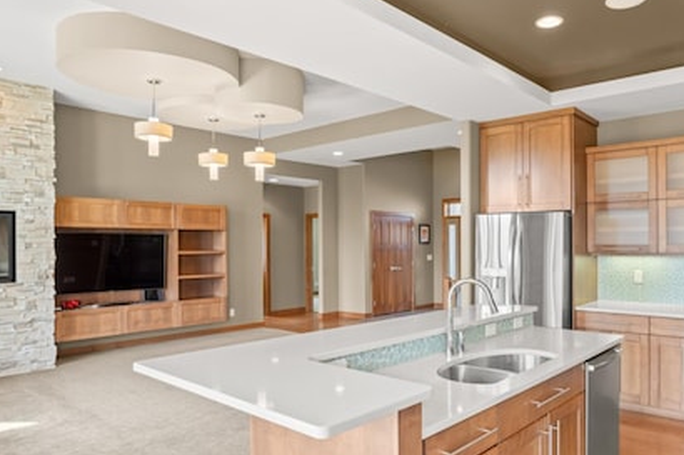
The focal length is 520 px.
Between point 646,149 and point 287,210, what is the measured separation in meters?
7.64

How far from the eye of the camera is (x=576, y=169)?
15.2 feet

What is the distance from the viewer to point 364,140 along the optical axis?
705 centimetres

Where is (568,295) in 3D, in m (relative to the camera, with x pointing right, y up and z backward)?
(2.05, -0.62, -4.51)

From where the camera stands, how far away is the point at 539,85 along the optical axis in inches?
180

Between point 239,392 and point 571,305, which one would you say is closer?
point 239,392

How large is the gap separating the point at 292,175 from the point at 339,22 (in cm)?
644

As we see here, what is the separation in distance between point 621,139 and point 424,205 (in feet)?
18.8

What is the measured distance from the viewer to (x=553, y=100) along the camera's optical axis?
461 cm

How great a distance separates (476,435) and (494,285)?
3.41 m

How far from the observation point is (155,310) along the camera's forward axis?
737 cm

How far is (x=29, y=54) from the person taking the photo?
5330 mm

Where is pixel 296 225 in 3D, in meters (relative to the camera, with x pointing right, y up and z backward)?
(-0.91, 0.02, -11.12)

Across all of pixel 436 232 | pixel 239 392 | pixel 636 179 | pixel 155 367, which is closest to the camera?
pixel 239 392

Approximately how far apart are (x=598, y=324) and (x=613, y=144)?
184cm

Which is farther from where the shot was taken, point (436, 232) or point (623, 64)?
point (436, 232)

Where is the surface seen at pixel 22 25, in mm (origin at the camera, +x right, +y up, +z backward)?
(-2576, 1636, -4688)

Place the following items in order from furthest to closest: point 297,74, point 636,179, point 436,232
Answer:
point 436,232, point 297,74, point 636,179

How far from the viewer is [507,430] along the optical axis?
1882mm

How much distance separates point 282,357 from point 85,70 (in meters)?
3.92

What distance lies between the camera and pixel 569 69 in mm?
4227

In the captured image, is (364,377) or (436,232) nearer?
(364,377)

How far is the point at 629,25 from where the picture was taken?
3.39 m
